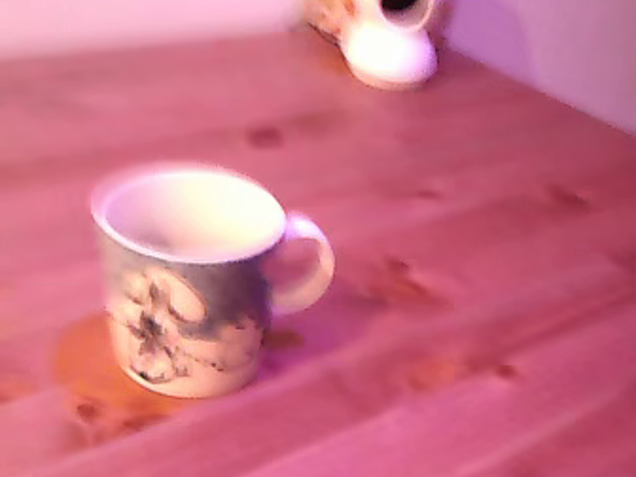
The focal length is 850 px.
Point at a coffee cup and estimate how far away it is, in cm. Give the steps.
Pixel: (188, 231)
Edge pixels: (105, 292), (334, 258)
Apparent span = sqrt((334 - 105)^2 + (292 - 258)^2) = 232 px
Physical span ≈ 11.2 cm
Depth = focal length * physical span / apparent span = 850 * 11.2 / 232 = 41.0 cm
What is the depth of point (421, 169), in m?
0.640
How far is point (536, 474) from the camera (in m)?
0.395
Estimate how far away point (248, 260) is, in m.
0.367
